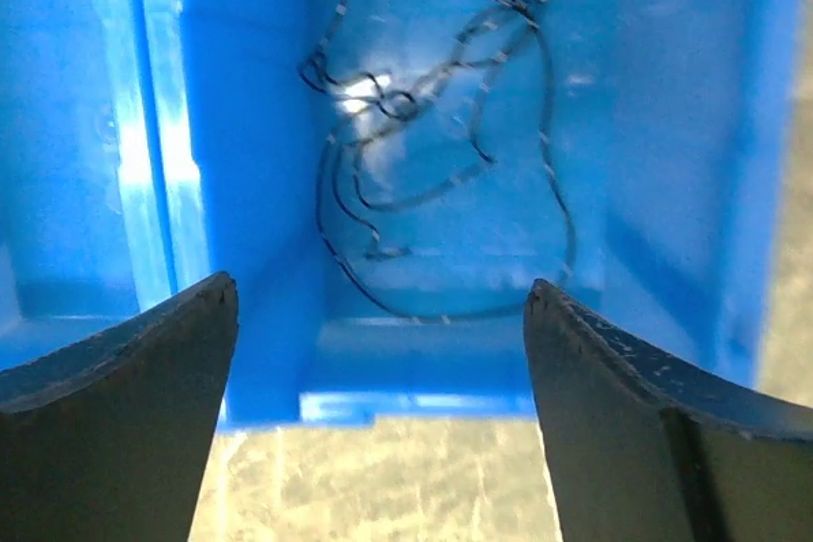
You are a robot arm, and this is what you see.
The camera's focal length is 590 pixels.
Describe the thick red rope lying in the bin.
There's no thick red rope in the bin; what lies there is a thin, dark cable or cord.
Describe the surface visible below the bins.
A mottled beige or tan surface
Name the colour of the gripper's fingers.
Black or dark grey
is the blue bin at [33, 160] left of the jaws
Yep
